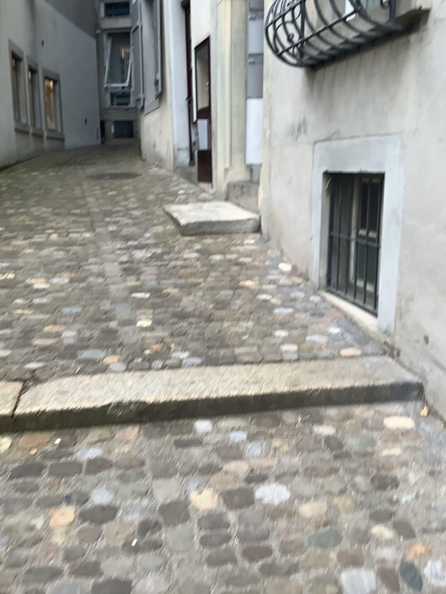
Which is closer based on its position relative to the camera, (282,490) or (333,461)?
(282,490)

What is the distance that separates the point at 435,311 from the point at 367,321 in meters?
0.67

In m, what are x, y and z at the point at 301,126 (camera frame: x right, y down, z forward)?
(0.52, -1.14, 3.74)

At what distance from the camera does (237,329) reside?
2.90 metres

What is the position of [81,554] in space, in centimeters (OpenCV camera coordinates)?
(-42, 76, 168)

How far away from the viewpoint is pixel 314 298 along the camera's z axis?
3390mm

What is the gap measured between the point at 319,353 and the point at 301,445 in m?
0.64

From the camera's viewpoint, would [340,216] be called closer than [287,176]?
Yes

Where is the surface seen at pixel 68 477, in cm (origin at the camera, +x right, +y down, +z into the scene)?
(-53, 62, 195)

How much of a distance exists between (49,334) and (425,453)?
177cm

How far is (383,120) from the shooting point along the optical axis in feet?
8.77

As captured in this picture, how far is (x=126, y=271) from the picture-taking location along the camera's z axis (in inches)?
142

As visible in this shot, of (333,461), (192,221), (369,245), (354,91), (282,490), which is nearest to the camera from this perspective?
(282,490)

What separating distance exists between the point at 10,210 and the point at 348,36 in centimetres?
343

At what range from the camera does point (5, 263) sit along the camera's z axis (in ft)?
11.9

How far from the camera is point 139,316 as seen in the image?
299 cm

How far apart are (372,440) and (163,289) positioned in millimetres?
1590

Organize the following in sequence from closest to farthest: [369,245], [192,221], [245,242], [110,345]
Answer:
[110,345]
[369,245]
[245,242]
[192,221]

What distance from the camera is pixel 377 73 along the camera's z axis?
2.70 m

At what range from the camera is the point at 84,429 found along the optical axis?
2.17m

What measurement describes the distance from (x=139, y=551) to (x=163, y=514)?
15cm

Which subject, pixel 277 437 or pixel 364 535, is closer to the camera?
pixel 364 535

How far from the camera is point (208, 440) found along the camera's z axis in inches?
85.2
